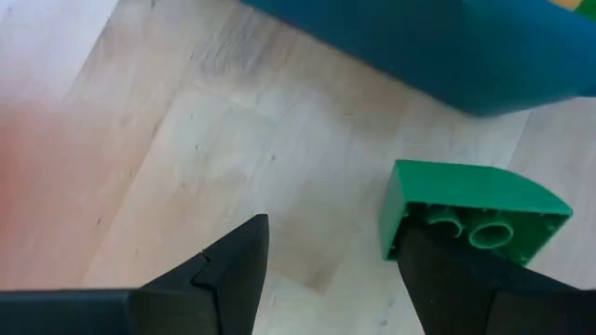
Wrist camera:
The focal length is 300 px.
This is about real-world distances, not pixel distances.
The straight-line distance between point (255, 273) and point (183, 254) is 4.9cm.
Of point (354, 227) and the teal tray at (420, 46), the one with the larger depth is point (354, 227).
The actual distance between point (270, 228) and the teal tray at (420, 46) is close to 8.3cm.
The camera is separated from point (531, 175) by 11.7cm.
